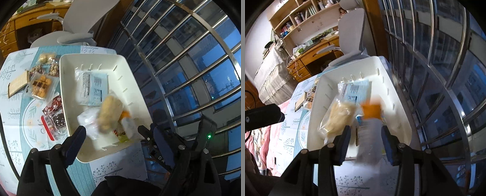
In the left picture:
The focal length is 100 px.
How far away from the viewer does point (103,74) sit in centimetres? Round it.
around 38 centimetres

How far away from the viewer does the white bag at (88,120) sit in centimetres? Round it.
around 23 centimetres

How far away from the viewer does the grey chair at (81,27) sit in centimetres? Round it.
around 52 centimetres

How far away from the viewer does the orange puff pack at (39,87) sit in centimetres? Round it.
around 21 centimetres

How far away from the viewer does the pale blue packet at (96,87) sit in centimetres? Round it.
around 31 centimetres

